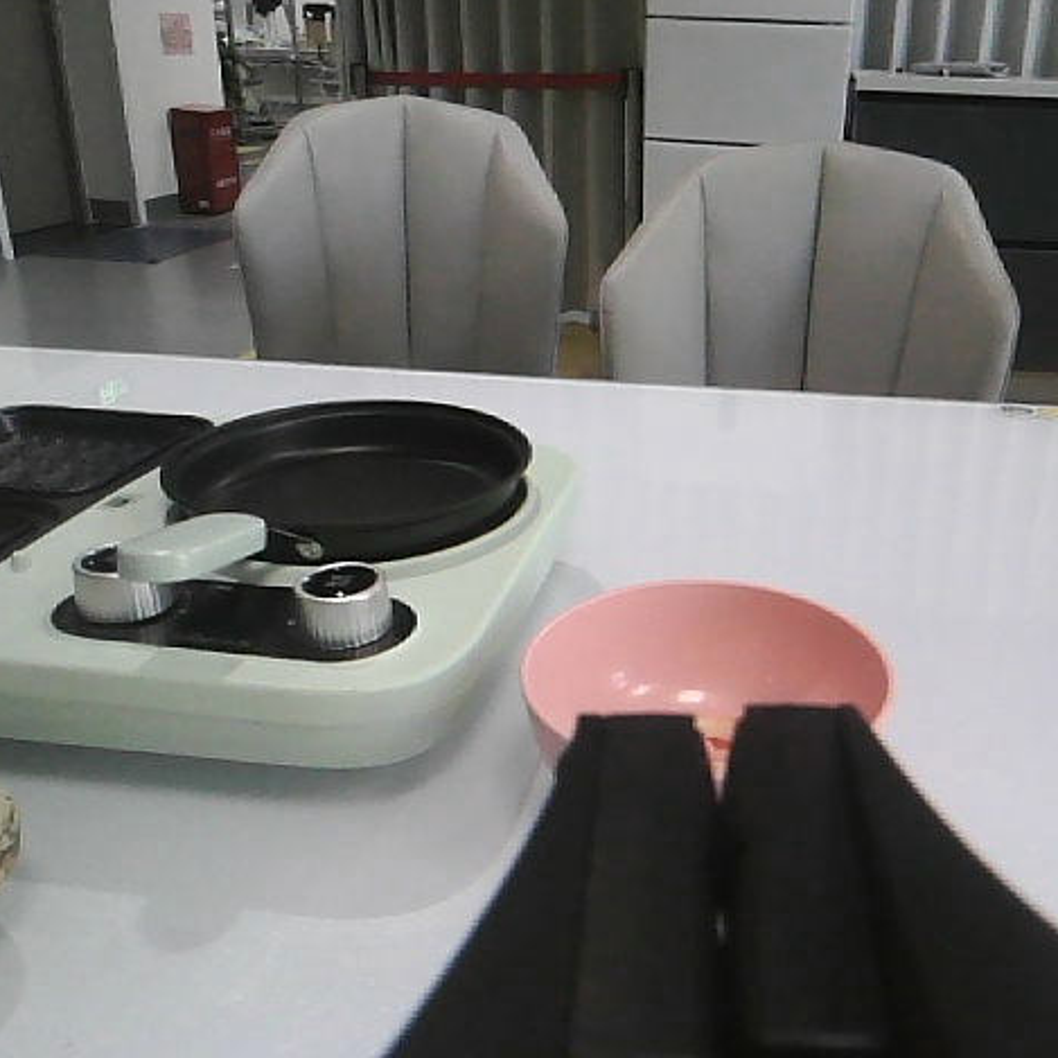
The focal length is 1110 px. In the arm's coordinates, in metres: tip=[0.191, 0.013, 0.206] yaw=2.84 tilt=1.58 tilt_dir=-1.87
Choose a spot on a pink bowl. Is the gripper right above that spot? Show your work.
Pink bowl: pixel (702, 650)
Going straight down, the gripper lands at: (722, 795)
Offset right in the image ≈ -0.004 m
Offset up in the image ≈ 0.293 m
Image right, in the arm's axes = (cos(yaw), sin(yaw)) = (cos(2.84), sin(2.84)) = (-0.955, 0.297)
Image up, in the arm's axes = (-sin(yaw), cos(yaw)) = (-0.297, -0.955)
Move = offset right × image right + offset up × image up = -0.004 × (-0.955, 0.297) + 0.293 × (-0.297, -0.955) = (-0.083, -0.281) m
Target = tip + move = (0.191, 0.013) + (-0.083, -0.281) = (0.108, -0.268) m
Length of the move = √((-0.083)² + (-0.281)²) = 0.293 m
Lined up (within 0.02 m)? 0.293 ≥ 0.02, so no
